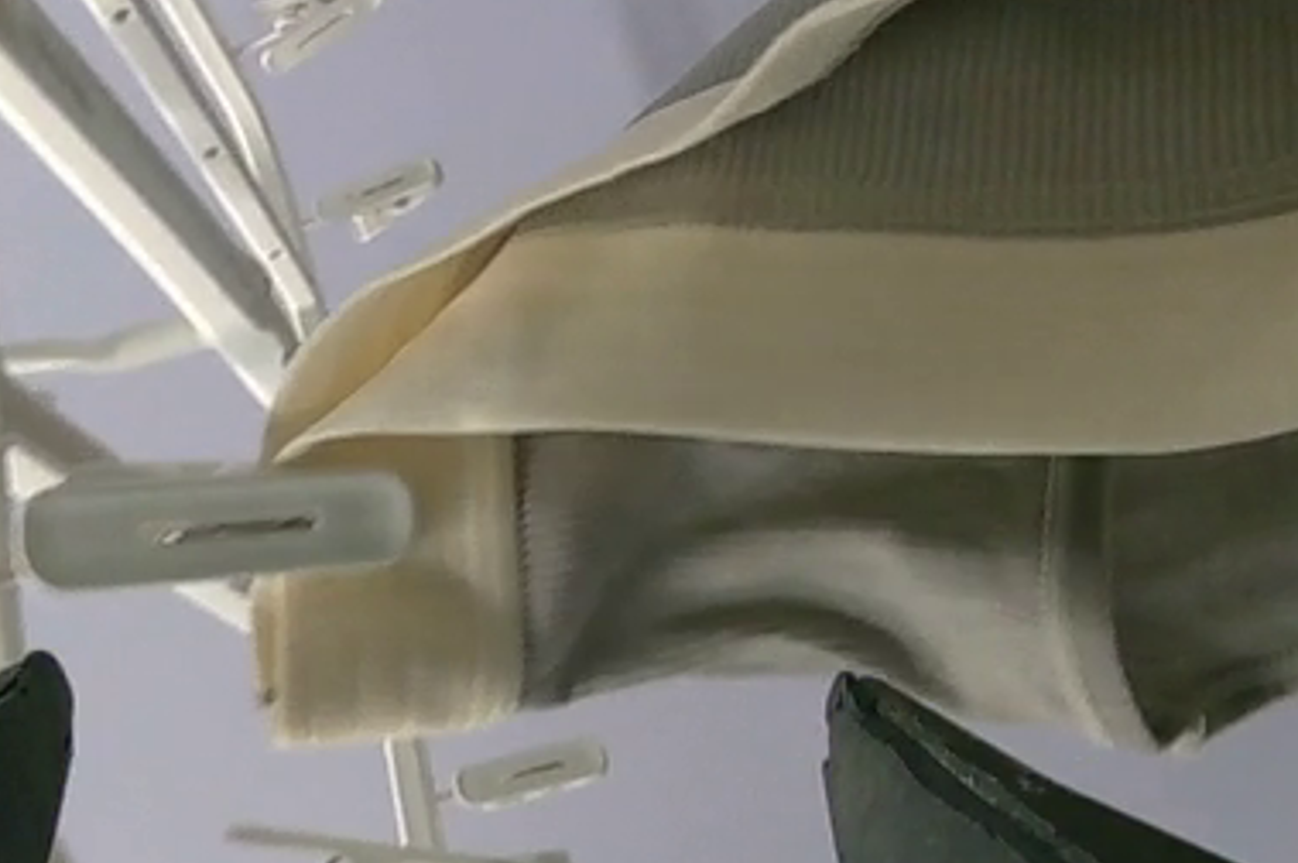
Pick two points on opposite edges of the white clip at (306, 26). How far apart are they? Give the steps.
Actual size ≈ 5.2 cm
Edge pixels: (256, 39), (379, 8)
Apparent size = √((379 − 256)² + (39 − 8)²) = 127 px
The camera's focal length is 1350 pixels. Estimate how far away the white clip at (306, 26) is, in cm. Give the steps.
Depth = focal length × actual size ÷ apparent size = 1350 × 5.2 ÷ 127 = 55.3 cm
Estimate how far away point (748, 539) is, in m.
0.171
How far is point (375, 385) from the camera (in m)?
0.168
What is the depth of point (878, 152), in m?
0.151
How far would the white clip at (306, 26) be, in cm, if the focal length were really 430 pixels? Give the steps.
Depth = focal length × actual size ÷ apparent size = 430 × 5.2 ÷ 127 = 17.6 cm
